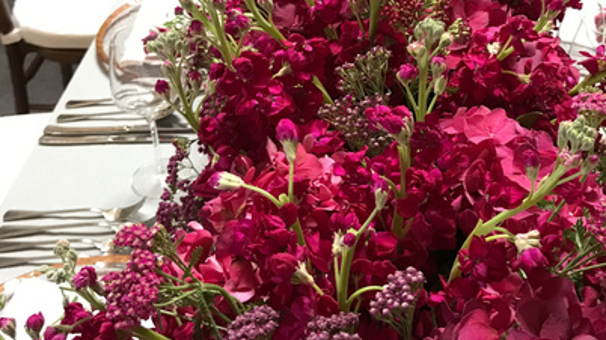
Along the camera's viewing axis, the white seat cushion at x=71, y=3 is 90.5 in out.
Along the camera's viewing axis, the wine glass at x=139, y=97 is 62.4 in out.
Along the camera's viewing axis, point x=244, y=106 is 49.4 in out.
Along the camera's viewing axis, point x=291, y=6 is 55.2 in out.
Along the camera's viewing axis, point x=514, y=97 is 50.8 in out.
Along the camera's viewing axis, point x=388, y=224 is 46.2 in out.
